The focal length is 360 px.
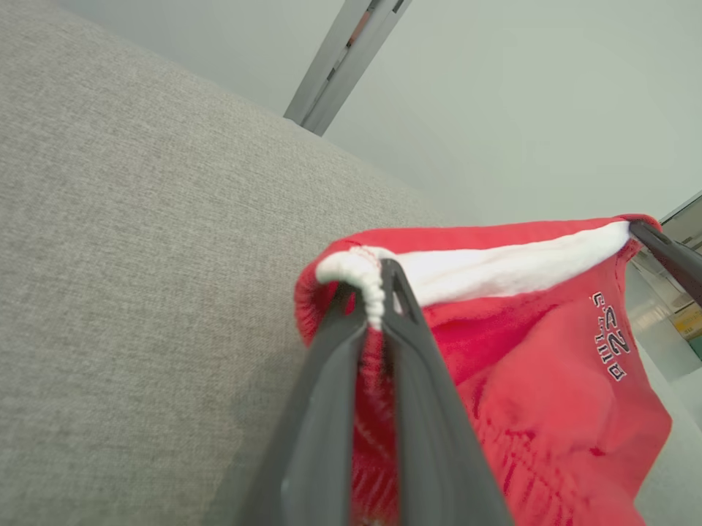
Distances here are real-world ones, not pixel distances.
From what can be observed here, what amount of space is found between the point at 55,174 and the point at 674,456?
519mm

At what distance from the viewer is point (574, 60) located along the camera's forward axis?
58.4cm

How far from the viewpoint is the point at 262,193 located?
205 millimetres

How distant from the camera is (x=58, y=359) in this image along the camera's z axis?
0.341 ft

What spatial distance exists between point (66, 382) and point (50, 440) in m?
0.015

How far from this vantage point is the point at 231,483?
0.110m

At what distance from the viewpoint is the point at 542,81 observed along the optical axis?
0.605m

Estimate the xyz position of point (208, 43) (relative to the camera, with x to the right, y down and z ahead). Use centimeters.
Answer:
(-19.9, -30.9, 49.1)

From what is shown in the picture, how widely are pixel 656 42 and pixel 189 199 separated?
2.680 feet

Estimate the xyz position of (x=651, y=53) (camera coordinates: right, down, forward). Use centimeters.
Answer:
(54.1, -37.7, 58.9)

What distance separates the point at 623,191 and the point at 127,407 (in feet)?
3.490

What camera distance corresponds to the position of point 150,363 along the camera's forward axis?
0.385 ft

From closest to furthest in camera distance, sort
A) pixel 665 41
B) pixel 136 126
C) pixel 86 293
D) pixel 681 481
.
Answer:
pixel 86 293
pixel 136 126
pixel 681 481
pixel 665 41

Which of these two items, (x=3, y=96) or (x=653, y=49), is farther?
(x=653, y=49)

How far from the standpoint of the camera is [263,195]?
0.204 m

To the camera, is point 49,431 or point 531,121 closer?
point 49,431

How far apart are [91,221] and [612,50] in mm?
793

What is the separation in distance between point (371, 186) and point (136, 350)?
22.3 centimetres

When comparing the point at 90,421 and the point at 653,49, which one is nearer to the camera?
the point at 90,421

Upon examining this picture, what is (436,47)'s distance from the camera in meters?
0.542

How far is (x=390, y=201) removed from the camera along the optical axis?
0.302 m

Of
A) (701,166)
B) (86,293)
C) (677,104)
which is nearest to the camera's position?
(86,293)

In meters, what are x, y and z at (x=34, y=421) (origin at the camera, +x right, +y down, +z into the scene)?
(-0.083, 0.041, 0.093)
